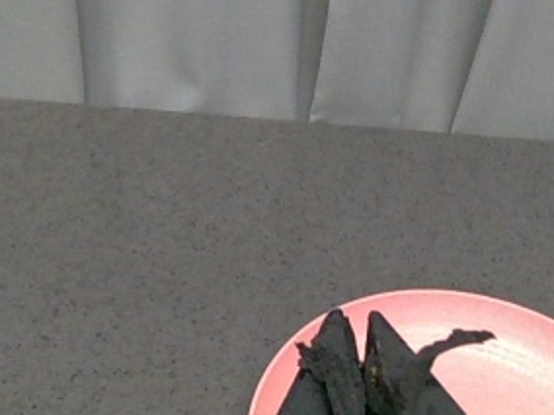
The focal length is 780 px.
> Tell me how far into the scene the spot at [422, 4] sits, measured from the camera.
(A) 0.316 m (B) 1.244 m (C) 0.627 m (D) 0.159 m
(C) 0.627 m
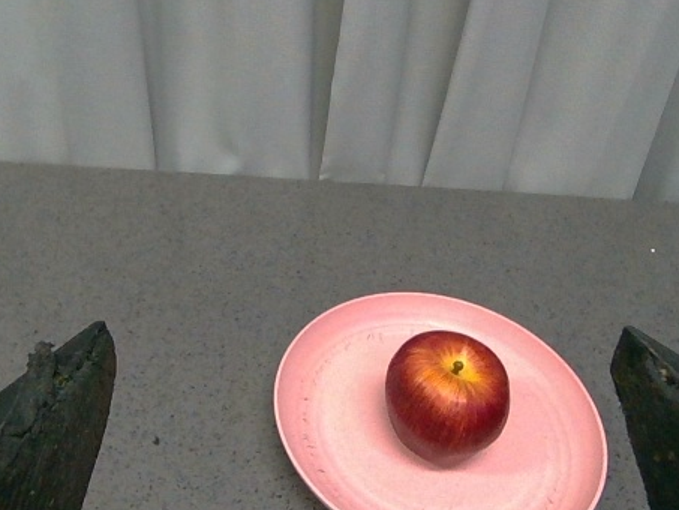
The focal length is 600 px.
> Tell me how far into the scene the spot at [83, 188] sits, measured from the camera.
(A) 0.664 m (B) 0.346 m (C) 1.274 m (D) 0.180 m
(A) 0.664 m
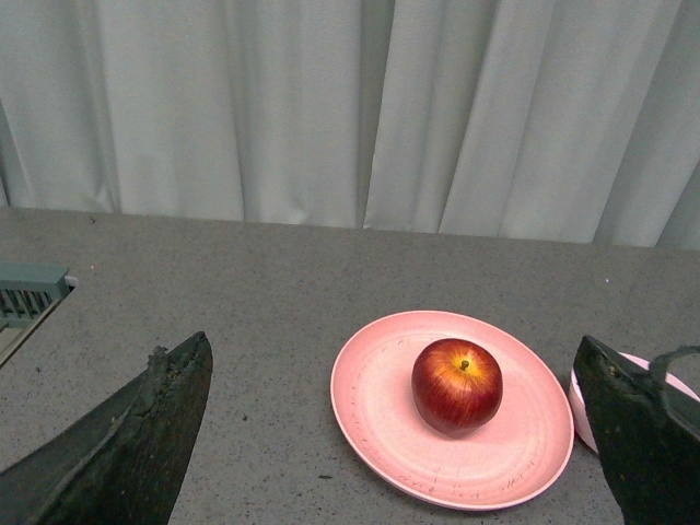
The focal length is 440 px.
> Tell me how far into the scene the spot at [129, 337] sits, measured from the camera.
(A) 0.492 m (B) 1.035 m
(A) 0.492 m
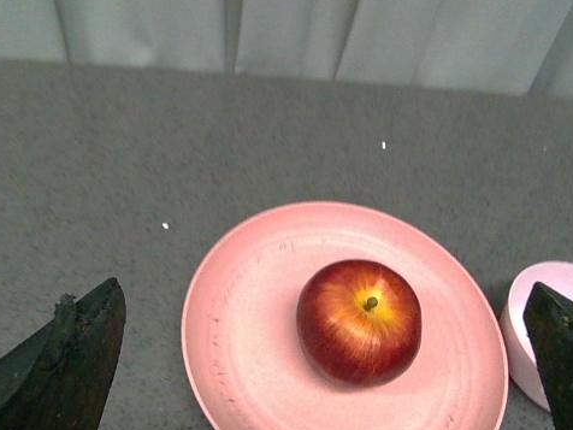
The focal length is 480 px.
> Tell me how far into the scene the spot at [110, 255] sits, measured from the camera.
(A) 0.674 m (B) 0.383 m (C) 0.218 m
(B) 0.383 m
